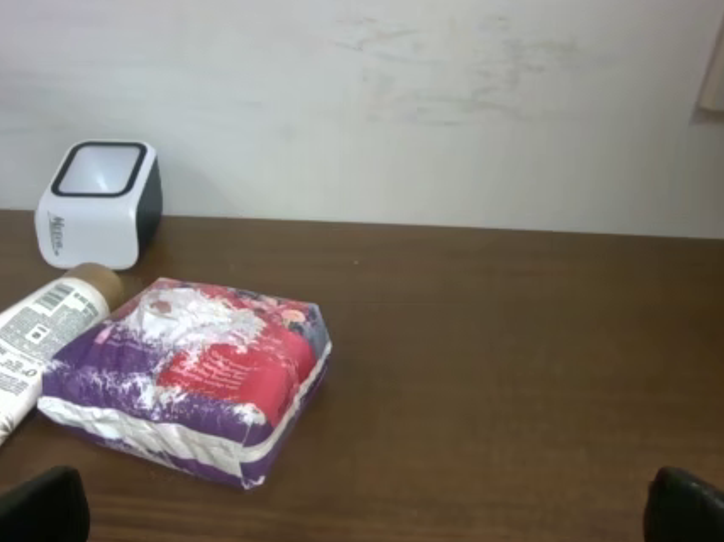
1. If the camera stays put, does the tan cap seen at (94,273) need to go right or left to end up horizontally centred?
Right.
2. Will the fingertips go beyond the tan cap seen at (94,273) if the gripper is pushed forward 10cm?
No.
